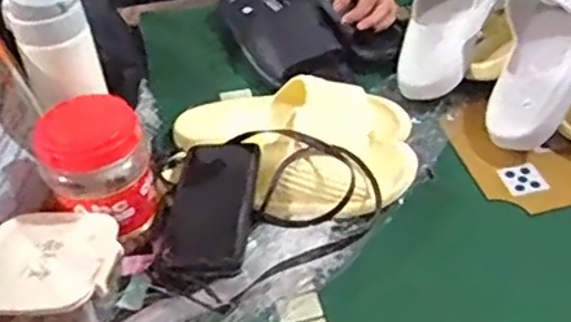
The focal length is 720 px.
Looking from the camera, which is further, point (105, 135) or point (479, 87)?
point (479, 87)

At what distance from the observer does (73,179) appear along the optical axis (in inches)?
26.55

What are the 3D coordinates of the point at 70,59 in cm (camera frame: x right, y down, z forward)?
(-19.6, -9.5, 69.1)

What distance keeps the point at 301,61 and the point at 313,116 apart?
146mm

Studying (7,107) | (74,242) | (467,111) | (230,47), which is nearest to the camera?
(74,242)

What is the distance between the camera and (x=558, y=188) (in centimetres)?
75.8

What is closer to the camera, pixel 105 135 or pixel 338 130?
pixel 105 135

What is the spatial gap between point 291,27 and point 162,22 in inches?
8.65

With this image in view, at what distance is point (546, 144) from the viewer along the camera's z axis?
79.1 centimetres

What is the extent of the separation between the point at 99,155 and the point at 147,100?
233 millimetres

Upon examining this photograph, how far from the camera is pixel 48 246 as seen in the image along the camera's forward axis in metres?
0.655

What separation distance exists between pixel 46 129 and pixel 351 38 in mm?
432

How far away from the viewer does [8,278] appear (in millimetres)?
627

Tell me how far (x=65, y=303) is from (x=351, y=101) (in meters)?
0.373

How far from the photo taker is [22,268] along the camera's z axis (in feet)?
2.085

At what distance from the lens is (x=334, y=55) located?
90.6 cm

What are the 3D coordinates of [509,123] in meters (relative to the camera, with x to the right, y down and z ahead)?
(0.255, -0.042, 0.800)

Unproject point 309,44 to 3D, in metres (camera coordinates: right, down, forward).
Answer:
(0.031, -0.149, 0.923)

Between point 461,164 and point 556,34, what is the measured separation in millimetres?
185

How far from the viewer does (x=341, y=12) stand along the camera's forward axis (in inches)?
36.78

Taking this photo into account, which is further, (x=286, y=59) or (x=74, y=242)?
(x=286, y=59)

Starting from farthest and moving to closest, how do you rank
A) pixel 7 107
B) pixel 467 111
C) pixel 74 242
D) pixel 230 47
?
pixel 230 47, pixel 467 111, pixel 7 107, pixel 74 242

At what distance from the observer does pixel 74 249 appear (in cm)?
64.2
